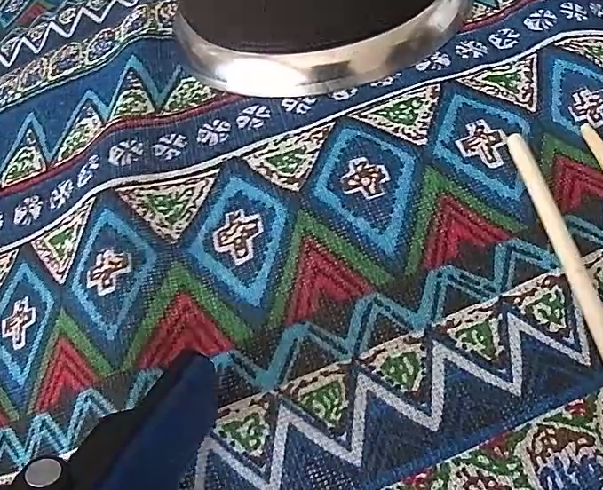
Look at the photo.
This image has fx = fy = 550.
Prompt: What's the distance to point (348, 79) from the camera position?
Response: About 0.169 m

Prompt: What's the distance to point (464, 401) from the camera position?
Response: About 0.111 m

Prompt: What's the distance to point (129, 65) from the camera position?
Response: About 0.197 m

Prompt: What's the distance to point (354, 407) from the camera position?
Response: About 0.116 m

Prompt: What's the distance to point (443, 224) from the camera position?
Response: About 0.136 m

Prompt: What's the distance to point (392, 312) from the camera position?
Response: About 0.126 m

